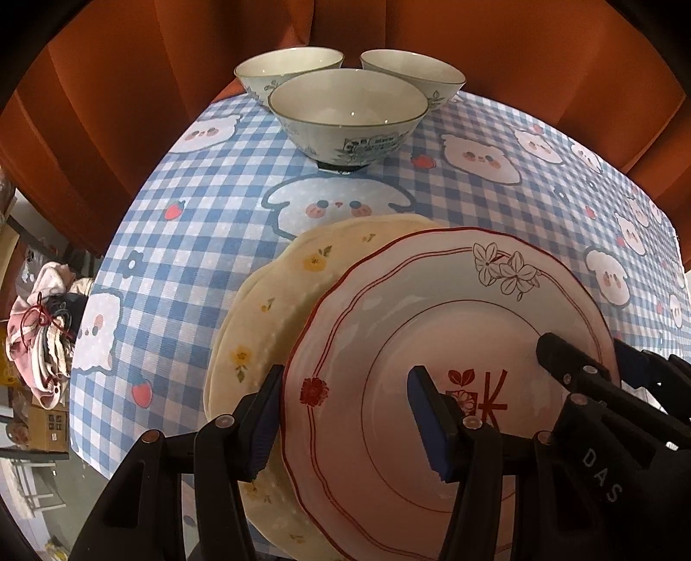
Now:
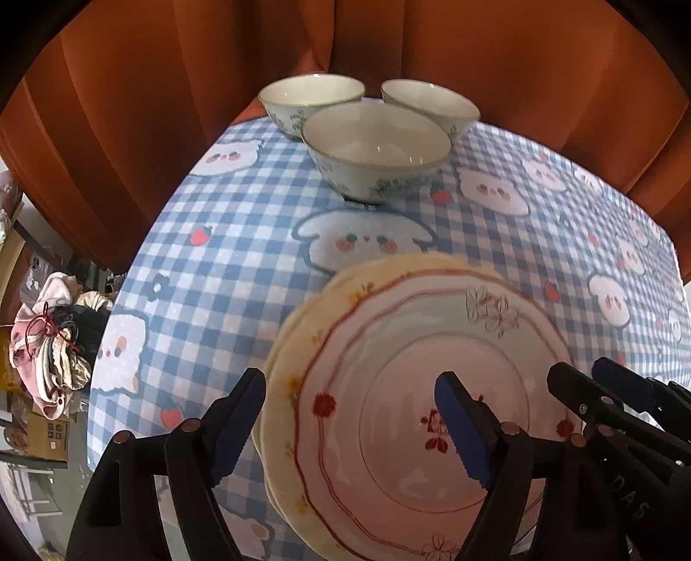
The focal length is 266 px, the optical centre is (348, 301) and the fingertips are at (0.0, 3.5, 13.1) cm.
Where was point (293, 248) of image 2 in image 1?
[262, 216]
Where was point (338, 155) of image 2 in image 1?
[307, 118]
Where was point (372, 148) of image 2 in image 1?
[346, 113]
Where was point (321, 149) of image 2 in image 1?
[288, 114]
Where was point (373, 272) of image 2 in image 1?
[333, 234]
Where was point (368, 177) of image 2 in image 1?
[334, 137]
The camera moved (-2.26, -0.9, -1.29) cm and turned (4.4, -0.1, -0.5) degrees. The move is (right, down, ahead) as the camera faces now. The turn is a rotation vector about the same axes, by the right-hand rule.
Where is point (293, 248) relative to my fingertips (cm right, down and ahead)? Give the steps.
In image 1: (262, 216)
Lens distortion: too large to triangulate
Estimated depth ~ 21.8 cm
Right of the camera ~ -4.7 cm
Down from the camera ~ -4.5 cm
Offset = (right, down, depth) - fingertips = (-4.7, -4.5, 21.8) - (0.0, 3.5, 13.1) = (-4.7, -8.0, 8.7) cm
Between the fingers? no
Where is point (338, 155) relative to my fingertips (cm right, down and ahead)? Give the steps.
In image 1: (307, 118)
Lens distortion: too large to triangulate
Estimated depth ~ 22.6 cm
Right of the camera ~ -0.9 cm
Down from the camera ~ -14.0 cm
Offset = (right, down, depth) - fingertips = (-0.9, -14.0, 22.6) - (0.0, 3.5, 13.1) = (-0.9, -17.5, 9.5) cm
Between the fingers? no
